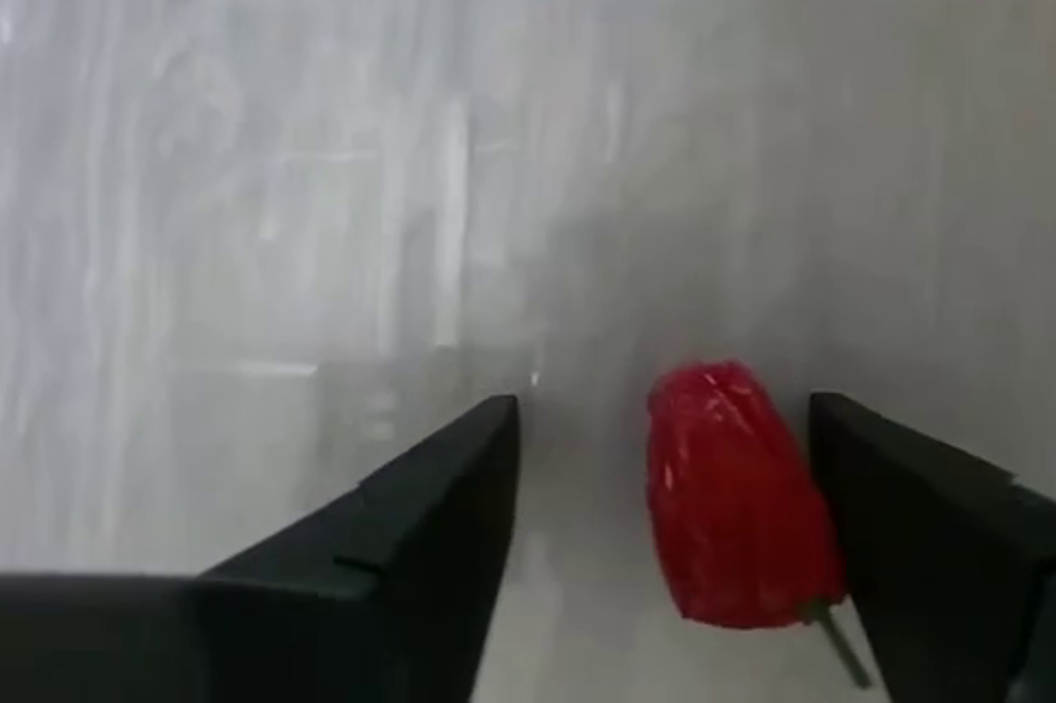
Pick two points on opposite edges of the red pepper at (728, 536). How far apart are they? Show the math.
Actual size ≈ 2.2 cm
Endpoints: (660, 554), (828, 512)
Size in the image = √((828 − 660)² + (554 − 512)²) = 173 px
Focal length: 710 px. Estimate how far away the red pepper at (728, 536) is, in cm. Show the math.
Depth = focal length × actual size / size in the image = 710 × 2.2 / 173 = 9.0 cm
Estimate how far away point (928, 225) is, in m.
0.10
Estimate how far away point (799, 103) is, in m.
0.10
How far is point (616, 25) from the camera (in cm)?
10.4
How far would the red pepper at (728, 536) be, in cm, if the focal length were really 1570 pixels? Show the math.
Depth = focal length × actual size / size in the image = 1570 × 2.2 / 173 = 20.0 cm
